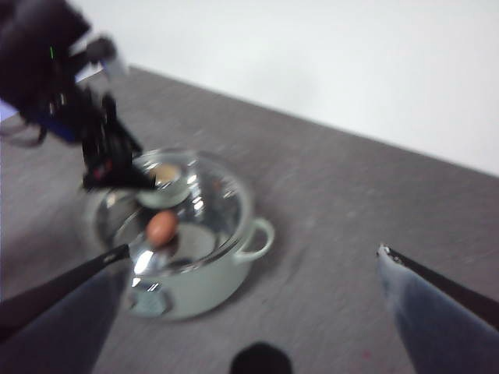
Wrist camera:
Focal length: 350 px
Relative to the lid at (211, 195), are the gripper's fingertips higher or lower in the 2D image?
lower
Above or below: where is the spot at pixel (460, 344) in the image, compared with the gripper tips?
below
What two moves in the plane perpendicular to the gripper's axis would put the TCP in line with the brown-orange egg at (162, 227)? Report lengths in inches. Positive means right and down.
-5.6, 7.2
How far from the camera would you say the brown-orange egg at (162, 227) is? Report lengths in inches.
21.3
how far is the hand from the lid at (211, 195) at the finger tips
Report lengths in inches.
17.3
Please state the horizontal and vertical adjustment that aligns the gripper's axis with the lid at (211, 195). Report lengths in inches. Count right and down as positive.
-2.8, 5.8
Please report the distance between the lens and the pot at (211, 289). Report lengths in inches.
18.4
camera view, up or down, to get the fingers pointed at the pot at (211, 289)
down
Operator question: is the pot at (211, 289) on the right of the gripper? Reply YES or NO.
NO
